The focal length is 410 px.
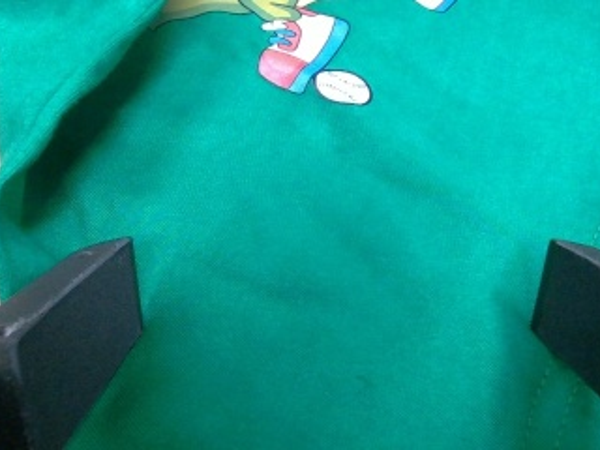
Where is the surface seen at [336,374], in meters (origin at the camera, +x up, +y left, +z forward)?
(-0.031, -0.008, 0.084)

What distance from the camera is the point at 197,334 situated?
3.40 inches

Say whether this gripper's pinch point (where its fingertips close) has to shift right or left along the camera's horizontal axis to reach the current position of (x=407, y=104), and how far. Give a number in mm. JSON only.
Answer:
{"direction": "right", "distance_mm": 21}

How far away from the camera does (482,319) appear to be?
0.088 m

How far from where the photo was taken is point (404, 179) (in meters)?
0.102

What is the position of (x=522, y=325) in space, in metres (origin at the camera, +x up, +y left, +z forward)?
(-0.022, -0.048, 0.087)

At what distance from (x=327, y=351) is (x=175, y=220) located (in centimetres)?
4.6

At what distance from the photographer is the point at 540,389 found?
0.267ft

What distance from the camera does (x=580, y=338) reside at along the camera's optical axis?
0.074 metres

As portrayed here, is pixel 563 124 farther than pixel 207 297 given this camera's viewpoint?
Yes

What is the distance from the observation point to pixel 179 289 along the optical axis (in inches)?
3.54

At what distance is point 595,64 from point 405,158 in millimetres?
71

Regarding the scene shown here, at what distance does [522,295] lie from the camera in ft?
0.295

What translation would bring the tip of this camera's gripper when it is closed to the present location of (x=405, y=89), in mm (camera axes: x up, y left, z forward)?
(47, -21, 4)

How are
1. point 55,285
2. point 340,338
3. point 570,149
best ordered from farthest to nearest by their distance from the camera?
point 570,149
point 340,338
point 55,285

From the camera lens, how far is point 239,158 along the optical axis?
0.103 meters

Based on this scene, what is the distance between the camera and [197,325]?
0.285ft

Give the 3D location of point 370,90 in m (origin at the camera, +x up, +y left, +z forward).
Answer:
(0.038, -0.020, 0.115)

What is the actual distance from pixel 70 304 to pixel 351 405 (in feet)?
0.179

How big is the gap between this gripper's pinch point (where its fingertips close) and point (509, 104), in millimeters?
65

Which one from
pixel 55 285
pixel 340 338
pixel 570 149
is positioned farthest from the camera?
pixel 570 149

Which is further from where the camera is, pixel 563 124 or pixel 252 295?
pixel 563 124

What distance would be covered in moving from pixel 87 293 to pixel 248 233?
38 millimetres

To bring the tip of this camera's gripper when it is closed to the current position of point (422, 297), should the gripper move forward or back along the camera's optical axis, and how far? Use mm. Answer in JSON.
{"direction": "back", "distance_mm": 23}

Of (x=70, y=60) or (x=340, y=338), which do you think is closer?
(x=340, y=338)

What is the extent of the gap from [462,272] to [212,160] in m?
0.065

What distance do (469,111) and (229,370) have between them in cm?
9.2
